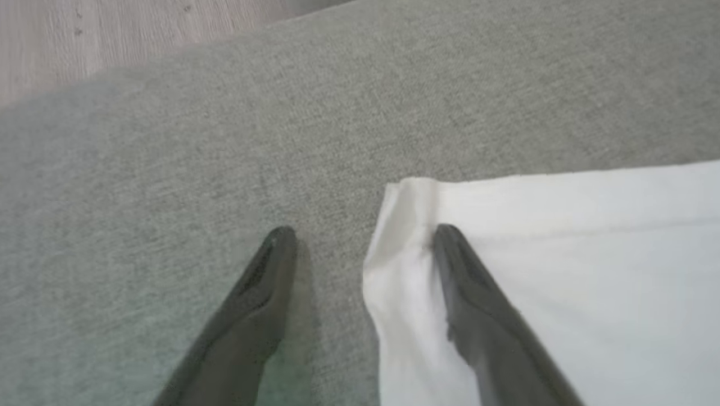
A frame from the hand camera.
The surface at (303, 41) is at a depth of 6 in.
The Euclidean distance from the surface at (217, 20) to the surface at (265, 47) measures 20 in.
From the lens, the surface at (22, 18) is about 23 in away.
